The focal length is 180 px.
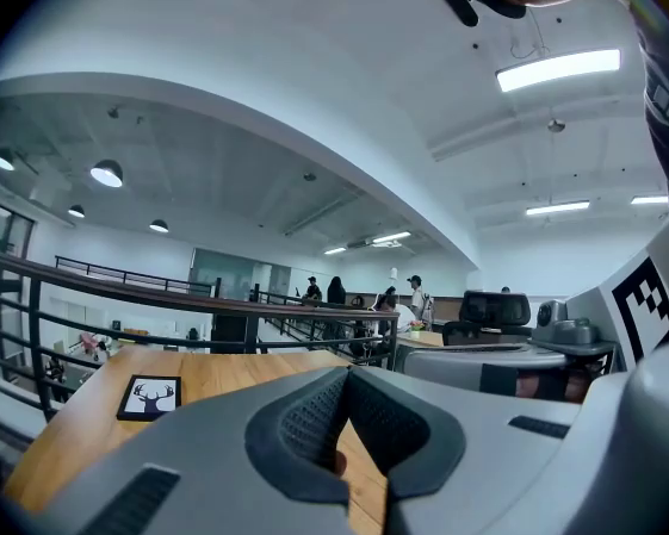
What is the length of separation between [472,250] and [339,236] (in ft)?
13.712

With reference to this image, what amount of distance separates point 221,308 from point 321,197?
391.2 centimetres

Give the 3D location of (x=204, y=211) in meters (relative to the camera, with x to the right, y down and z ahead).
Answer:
(-3.934, -1.734, 4.814)

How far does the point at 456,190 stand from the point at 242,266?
6389mm

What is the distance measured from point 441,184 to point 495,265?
2.778 m

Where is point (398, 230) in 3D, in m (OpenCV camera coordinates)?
(1.840, -1.087, 4.973)

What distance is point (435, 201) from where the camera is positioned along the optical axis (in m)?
2.566

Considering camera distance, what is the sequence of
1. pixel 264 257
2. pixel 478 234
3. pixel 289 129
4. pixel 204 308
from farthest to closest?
pixel 264 257
pixel 478 234
pixel 289 129
pixel 204 308

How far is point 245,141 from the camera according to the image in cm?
264.7

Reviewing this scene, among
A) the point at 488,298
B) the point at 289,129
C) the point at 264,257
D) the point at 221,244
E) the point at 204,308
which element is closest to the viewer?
the point at 488,298

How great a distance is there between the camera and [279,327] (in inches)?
164.25

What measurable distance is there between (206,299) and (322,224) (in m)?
4.999

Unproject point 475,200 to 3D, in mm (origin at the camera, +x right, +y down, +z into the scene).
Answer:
(3291, -1654, 3469)

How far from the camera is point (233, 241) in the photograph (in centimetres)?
537.1

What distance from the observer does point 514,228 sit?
343.2cm

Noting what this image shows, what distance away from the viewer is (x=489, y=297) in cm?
68.5

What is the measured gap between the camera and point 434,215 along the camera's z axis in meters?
2.435

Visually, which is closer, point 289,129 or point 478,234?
point 289,129

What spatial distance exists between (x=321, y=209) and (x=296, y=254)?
229.0cm

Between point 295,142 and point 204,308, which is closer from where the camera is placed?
point 204,308

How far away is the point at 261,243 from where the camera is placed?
5875 mm

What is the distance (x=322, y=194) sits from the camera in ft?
13.635
